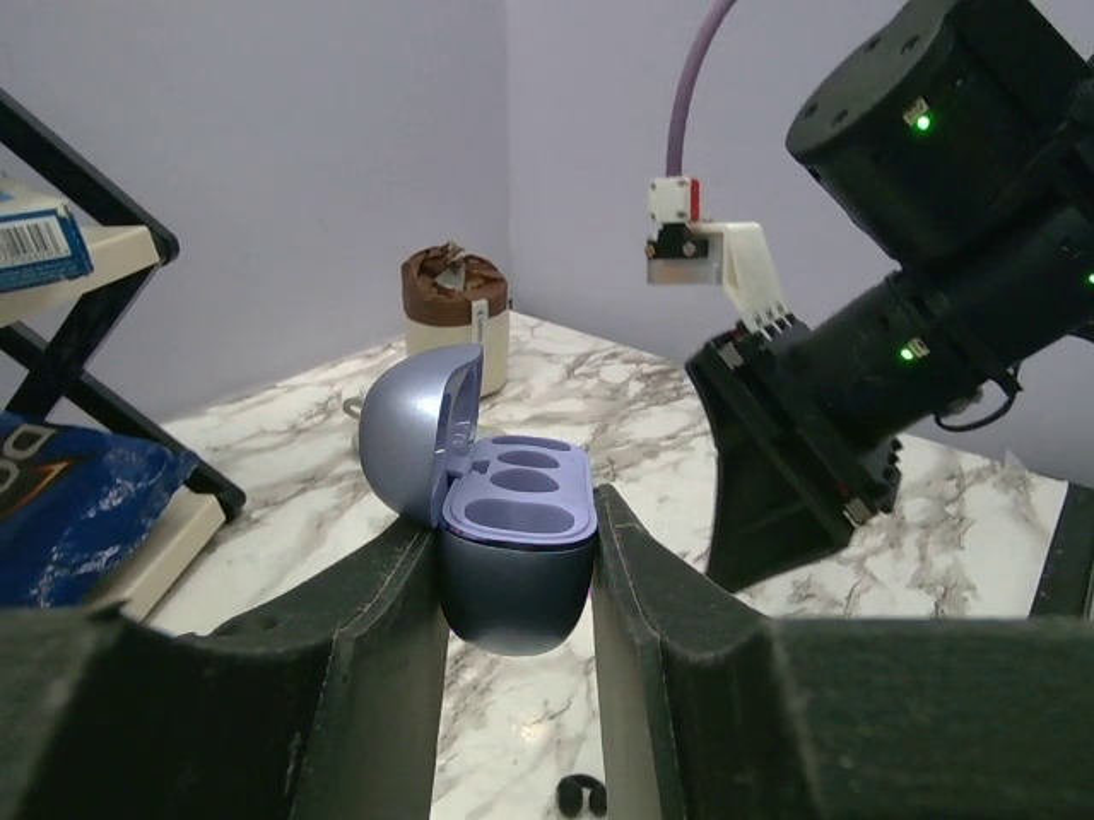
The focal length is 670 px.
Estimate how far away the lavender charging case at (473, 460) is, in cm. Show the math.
Real size ≈ 5.5 cm
Edges: (414, 356), (570, 631)
Size in pixels = √((570 − 414)² + (631 − 356)²) = 316 px
Distance from the camera = focal length × real size ÷ size in pixels = 670 × 5.5 ÷ 316 = 11.7 cm
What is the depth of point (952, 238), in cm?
21.6
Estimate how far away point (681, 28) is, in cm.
69.7
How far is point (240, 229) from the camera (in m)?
0.68
